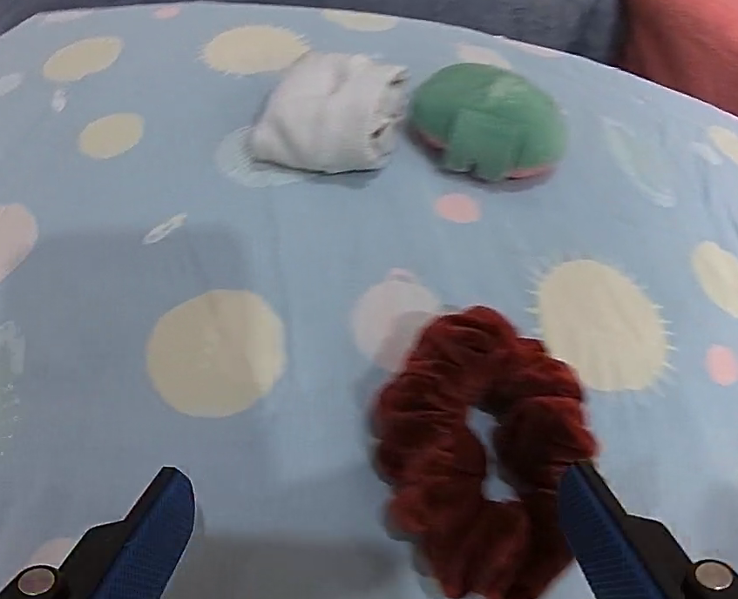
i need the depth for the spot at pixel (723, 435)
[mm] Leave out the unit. 176
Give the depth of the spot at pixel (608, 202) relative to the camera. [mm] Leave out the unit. 241
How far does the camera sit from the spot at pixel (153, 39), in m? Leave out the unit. 0.282
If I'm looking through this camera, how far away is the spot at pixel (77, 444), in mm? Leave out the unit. 145
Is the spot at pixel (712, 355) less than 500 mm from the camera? yes
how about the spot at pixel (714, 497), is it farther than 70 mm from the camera yes
